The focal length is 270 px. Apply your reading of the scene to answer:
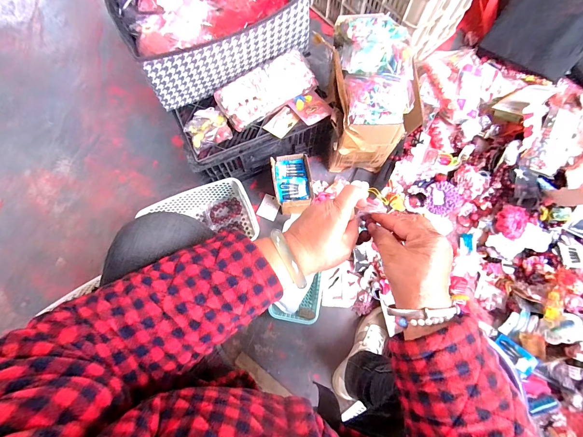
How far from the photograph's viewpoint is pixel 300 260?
296 millimetres

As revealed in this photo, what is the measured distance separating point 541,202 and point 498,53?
557 millimetres

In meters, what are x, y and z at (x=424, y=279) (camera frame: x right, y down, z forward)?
(0.124, 0.057, 0.252)

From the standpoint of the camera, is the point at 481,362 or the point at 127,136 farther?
the point at 127,136

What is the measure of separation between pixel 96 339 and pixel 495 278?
91.1 cm

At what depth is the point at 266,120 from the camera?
2.263 feet

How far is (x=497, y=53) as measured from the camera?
949 millimetres

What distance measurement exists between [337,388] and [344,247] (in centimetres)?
54.4

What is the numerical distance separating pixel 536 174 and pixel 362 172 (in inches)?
19.04

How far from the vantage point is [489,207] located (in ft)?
2.59

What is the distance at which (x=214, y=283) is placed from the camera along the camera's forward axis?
0.869 ft

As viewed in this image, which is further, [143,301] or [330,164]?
[330,164]

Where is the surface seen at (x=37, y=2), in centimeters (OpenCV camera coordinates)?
(-94.9, -80.8, 101.4)

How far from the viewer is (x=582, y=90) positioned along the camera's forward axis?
909 millimetres

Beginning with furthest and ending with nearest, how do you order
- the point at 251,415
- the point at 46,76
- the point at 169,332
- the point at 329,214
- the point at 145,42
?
the point at 46,76 > the point at 145,42 > the point at 329,214 > the point at 169,332 > the point at 251,415

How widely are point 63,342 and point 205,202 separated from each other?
60.1cm

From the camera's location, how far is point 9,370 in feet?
0.59

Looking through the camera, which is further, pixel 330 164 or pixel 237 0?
pixel 330 164

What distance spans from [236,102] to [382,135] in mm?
348

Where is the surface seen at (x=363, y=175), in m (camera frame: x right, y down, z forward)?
(0.222, -0.132, 0.837)

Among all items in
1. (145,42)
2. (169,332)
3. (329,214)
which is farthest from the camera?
(145,42)

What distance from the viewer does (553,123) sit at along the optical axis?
80.6 cm

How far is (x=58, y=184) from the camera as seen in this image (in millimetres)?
849
